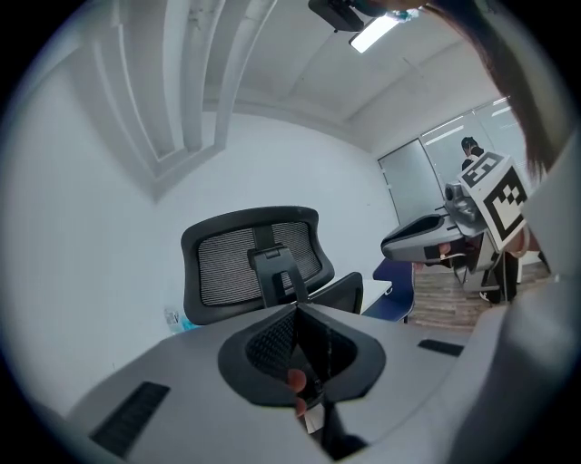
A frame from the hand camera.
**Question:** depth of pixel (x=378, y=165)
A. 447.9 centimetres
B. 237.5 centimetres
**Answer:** B

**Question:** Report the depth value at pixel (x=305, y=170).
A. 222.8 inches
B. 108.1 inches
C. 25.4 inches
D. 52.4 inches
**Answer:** D

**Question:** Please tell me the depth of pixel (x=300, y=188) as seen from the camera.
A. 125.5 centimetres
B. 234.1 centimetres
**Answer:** A

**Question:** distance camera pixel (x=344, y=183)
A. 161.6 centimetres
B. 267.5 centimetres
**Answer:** A

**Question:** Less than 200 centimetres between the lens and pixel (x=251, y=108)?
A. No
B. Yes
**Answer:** B

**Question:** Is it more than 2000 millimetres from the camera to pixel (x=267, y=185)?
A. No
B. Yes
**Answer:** A

